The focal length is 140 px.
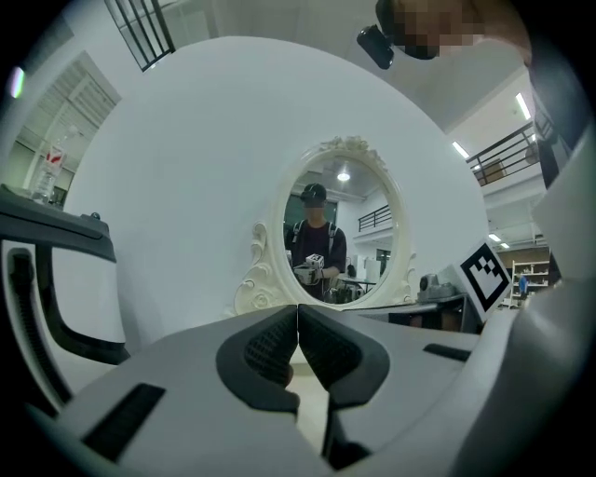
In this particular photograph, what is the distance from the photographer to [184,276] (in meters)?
0.397

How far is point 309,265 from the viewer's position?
0.465 meters

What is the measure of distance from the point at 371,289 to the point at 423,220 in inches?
16.08

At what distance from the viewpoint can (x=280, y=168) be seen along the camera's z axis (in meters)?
0.463

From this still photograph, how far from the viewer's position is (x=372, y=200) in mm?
538

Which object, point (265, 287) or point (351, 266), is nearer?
point (265, 287)

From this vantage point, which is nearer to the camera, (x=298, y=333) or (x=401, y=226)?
(x=298, y=333)

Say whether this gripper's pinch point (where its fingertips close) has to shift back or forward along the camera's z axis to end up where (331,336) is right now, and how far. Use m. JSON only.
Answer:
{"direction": "back", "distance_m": 0.043}

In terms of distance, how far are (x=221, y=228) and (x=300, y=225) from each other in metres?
0.263

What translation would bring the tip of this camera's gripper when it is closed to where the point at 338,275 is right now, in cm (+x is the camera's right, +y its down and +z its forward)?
(13.6, 8.2, 36.9)

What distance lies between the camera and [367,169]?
54.0 centimetres

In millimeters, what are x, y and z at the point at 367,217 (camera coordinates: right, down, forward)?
(280, -79, 529)

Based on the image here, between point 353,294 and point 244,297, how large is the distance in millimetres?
370

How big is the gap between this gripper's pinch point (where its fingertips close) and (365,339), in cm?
6.2

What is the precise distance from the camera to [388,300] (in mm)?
443

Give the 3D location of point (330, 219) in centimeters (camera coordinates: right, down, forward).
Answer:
(11.9, -6.5, 50.7)

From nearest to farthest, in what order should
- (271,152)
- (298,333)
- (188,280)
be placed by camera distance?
(298,333) → (188,280) → (271,152)

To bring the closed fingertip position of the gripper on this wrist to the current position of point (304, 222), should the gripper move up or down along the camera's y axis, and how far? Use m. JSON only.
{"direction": "up", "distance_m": 0.105}

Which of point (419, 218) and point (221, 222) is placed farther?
point (419, 218)

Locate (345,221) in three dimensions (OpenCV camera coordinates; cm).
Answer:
(18.3, -6.0, 51.7)

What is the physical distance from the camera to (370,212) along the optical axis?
533 millimetres

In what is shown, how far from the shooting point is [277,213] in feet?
1.424

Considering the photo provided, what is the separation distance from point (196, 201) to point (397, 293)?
0.808 metres

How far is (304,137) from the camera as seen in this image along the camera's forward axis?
48.8cm

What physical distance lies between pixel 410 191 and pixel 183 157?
989 millimetres

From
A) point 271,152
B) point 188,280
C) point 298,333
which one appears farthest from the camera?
point 271,152

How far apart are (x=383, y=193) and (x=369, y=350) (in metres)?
0.648
